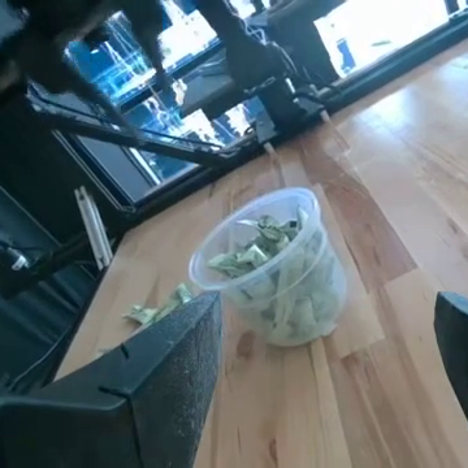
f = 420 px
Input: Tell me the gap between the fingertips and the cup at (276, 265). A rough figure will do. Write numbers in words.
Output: One hundred fifty-six millimetres
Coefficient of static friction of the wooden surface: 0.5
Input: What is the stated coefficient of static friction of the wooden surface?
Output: The stated coefficient of static friction of the wooden surface is 0.5.
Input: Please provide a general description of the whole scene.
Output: A translucent plastic cup holding pale green, crumpled-looking pieces stands on a light wooden surface, with a few similar pieces lying beside it. Dark gripper jaws appear at the left and right edges of the photo. Dark equipment and bright, bluish areas are visible in the background.
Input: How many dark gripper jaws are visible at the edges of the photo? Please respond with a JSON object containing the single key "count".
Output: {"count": 2}
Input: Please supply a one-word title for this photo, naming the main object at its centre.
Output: Cup
